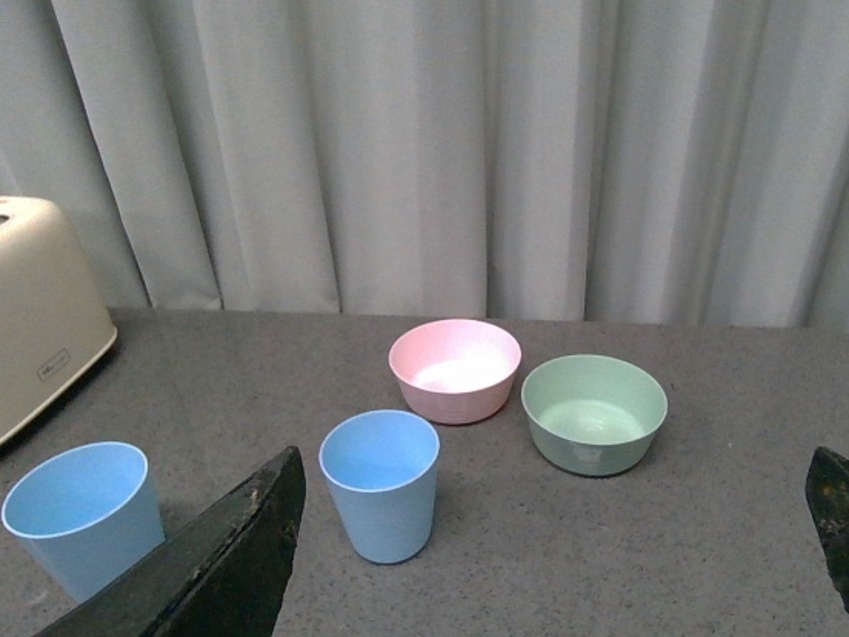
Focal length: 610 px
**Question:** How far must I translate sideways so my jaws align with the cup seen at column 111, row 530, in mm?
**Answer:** Left: 229 millimetres

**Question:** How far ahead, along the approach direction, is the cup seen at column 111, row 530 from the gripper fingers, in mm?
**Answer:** 167 millimetres

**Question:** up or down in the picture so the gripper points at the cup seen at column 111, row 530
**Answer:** Down

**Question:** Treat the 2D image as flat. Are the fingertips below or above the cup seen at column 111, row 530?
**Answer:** Above

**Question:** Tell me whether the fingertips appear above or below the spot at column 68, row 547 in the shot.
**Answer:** Above

